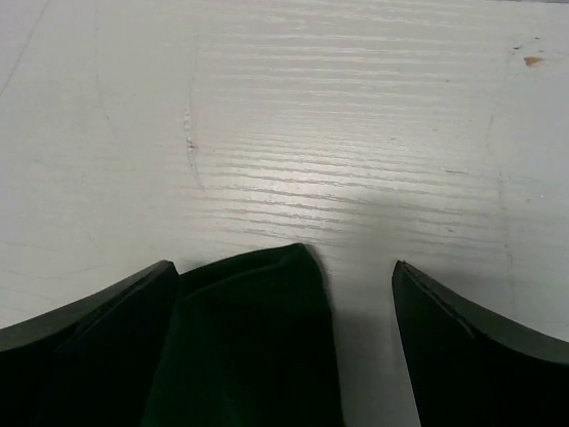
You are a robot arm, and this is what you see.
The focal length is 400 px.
**Question:** What's the depth to the sleeve at pixel (x=249, y=364)? A rough figure will do.
**Answer:** ~15 cm.

**Question:** What's the depth to pixel (x=450, y=179)? A rough figure will do.
**Answer:** ~14 cm.

**Question:** What's the depth to pixel (x=526, y=74)? A rough figure will do.
**Answer:** ~14 cm.

**Question:** What's the depth to pixel (x=250, y=298)? A rough figure will do.
**Answer:** ~15 cm.

**Question:** What's the depth to pixel (x=263, y=81)? A rough figure will do.
**Answer:** ~16 cm.

**Question:** What's the depth to pixel (x=520, y=49)? A rough figure will do.
**Answer:** ~14 cm.

